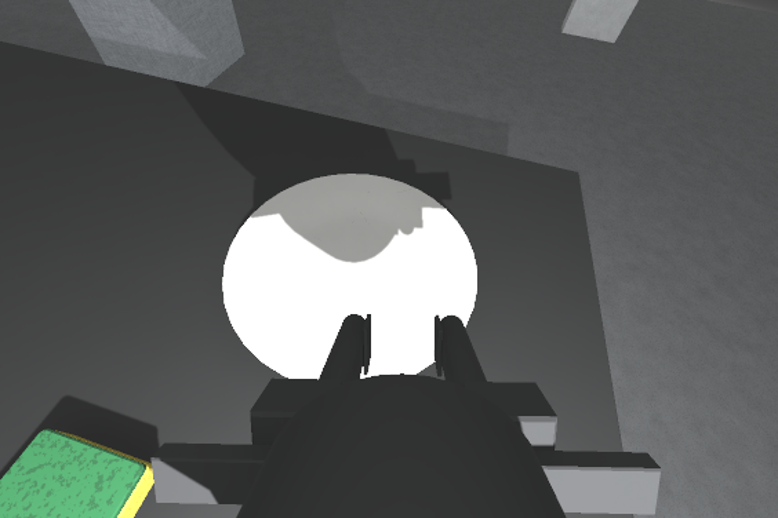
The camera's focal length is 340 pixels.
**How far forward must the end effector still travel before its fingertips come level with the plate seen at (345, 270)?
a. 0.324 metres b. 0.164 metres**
b

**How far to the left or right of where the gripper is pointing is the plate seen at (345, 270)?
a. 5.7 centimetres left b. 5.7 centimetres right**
a

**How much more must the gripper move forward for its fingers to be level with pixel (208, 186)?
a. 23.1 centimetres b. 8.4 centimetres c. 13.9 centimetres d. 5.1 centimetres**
a

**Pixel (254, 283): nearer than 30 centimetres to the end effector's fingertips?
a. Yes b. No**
a

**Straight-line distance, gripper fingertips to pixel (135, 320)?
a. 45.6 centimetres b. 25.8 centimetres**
b

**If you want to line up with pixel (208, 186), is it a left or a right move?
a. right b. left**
b

